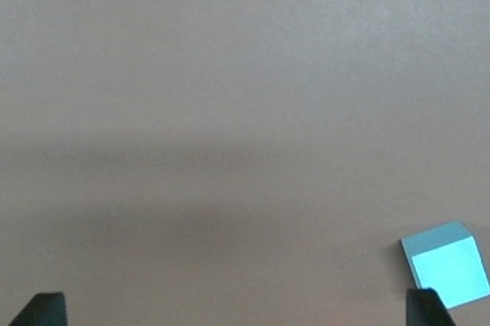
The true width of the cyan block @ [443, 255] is 63 millimeters.
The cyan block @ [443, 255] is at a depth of 535 millimeters.
